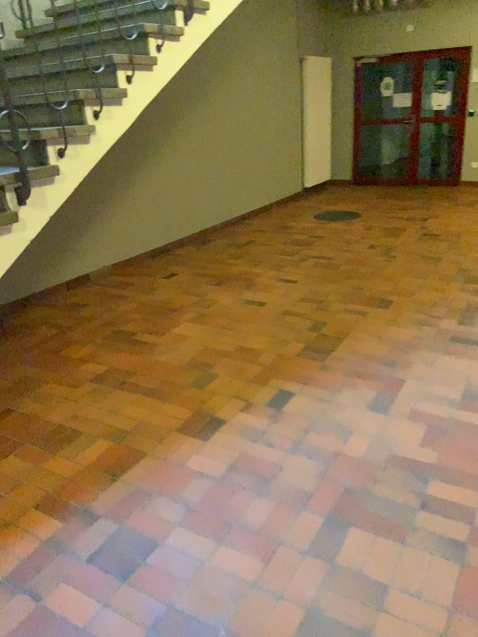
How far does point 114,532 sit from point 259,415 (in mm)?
999

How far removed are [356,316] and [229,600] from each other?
8.36 feet

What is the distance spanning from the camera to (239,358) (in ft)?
11.3

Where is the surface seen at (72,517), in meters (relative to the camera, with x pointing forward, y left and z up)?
(2.17, 0.68, -0.84)

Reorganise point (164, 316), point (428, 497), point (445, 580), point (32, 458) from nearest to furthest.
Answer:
point (445, 580) → point (428, 497) → point (32, 458) → point (164, 316)

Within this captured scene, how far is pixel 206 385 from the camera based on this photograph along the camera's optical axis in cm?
315

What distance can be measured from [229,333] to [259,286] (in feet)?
3.29

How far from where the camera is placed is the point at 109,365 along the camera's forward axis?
3461mm

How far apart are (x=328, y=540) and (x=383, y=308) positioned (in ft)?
7.81

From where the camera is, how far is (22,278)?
456 centimetres

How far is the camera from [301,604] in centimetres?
175

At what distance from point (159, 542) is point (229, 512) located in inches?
11.9

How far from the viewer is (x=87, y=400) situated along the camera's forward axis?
3.05 meters

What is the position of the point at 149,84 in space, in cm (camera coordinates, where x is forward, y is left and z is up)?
(310, 52, 133)

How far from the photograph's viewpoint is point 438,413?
274cm

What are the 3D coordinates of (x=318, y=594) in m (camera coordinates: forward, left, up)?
(1.77, -0.27, -0.95)

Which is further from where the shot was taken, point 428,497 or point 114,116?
point 114,116

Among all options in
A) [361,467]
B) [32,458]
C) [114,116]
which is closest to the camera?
[361,467]

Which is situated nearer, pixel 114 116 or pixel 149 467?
pixel 149 467

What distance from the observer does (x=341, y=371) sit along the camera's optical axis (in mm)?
3217

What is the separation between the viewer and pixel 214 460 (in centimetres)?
248

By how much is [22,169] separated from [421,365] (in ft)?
8.13

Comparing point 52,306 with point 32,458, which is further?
point 52,306
